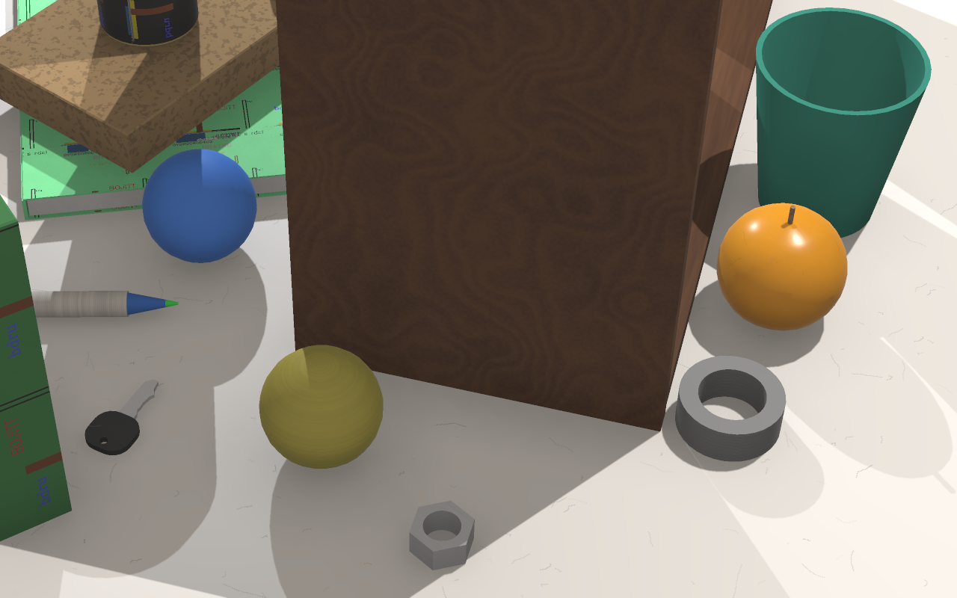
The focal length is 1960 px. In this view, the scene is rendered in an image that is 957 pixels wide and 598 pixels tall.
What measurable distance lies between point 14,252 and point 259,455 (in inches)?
7.29

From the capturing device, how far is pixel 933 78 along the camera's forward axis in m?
1.117

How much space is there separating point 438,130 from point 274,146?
0.228 m

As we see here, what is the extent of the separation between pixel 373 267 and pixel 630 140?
0.496 feet

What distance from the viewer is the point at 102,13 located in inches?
41.08

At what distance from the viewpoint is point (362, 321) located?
0.921 m

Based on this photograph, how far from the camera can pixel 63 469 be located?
85.6cm

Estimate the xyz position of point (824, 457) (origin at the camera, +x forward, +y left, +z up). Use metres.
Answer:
(0.912, -0.161, -0.073)

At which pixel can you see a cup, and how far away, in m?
(830, 142), 0.960 m

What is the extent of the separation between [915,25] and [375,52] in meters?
0.460

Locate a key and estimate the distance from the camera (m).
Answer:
(119, 424), 0.910 m

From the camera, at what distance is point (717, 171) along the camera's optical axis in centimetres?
103.6

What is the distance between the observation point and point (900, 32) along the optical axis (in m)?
0.992

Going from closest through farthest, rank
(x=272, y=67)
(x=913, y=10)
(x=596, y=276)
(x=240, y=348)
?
(x=596, y=276) → (x=240, y=348) → (x=272, y=67) → (x=913, y=10)

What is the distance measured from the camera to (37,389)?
817 millimetres

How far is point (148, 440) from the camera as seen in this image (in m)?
0.908

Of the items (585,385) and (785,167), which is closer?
(585,385)

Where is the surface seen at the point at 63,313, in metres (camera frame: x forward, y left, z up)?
(0.956, 0.202, -0.007)

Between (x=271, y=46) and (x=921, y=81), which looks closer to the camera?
(x=921, y=81)
